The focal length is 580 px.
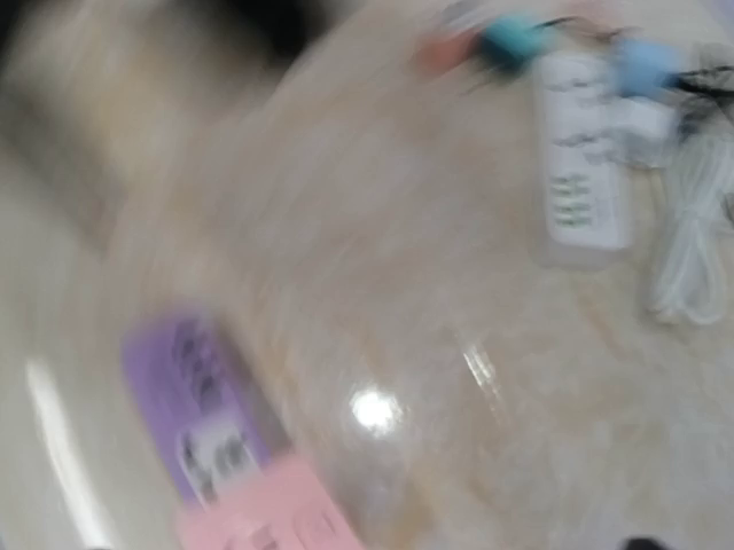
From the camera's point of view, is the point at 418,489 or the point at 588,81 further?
the point at 588,81

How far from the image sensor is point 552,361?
0.340 m

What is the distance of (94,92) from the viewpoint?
0.384 m

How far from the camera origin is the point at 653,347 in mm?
348

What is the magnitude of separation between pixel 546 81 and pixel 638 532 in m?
0.298

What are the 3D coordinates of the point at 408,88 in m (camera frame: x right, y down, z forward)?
(0.034, -0.134, 0.408)

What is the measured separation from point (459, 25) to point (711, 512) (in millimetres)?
356

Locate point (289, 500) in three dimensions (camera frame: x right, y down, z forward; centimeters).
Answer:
(-2.7, 8.6, 21.5)

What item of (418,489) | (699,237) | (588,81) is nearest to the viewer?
(418,489)

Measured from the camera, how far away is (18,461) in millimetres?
292

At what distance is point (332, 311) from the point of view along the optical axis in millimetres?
341

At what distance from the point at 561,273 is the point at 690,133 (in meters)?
0.168

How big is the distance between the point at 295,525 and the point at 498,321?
0.611 feet

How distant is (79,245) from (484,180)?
26.5cm

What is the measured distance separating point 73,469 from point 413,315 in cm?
21.2

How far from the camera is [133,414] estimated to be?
308 mm

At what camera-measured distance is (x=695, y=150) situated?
1.298 ft

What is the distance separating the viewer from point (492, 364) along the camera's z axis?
33.6cm

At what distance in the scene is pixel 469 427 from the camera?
12.63 inches

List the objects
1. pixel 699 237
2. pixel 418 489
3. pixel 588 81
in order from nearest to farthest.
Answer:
pixel 418 489, pixel 699 237, pixel 588 81

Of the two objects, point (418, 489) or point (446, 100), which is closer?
point (418, 489)

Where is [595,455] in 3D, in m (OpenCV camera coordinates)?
(0.136, 0.105, 0.319)

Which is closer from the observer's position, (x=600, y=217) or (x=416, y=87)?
(x=600, y=217)
